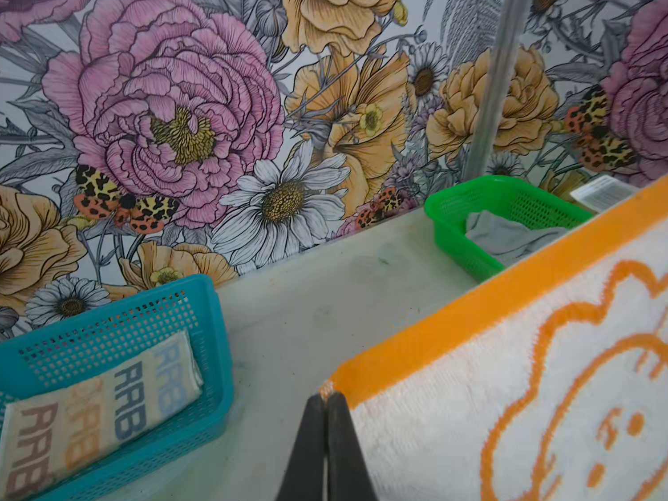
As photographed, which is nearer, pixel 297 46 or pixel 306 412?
pixel 306 412

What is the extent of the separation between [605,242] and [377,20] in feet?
1.91

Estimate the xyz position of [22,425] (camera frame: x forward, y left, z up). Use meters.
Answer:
(0.432, 0.454, -0.239)

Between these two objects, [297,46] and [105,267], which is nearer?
[297,46]

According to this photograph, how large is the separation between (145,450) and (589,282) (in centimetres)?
42.7

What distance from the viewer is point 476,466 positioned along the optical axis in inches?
4.86

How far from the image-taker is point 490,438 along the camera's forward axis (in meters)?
0.12

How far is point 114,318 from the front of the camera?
0.50 m

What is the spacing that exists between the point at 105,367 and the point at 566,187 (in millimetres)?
1000

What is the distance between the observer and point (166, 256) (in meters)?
0.60

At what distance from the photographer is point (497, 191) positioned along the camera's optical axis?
735 mm

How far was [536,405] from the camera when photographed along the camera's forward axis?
12.9 cm

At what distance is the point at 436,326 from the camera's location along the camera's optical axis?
110 mm

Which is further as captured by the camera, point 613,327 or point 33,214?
point 33,214

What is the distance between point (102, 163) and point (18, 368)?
0.33m

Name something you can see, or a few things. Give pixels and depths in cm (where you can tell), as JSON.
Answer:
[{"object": "green mesh basket", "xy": [455, 217]}, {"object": "crumpled grey towel", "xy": [506, 239], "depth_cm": 66.9}]

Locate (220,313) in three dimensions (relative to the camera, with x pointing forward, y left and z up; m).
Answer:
(0.474, 0.181, -0.092)

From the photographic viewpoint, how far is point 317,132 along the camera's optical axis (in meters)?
0.61
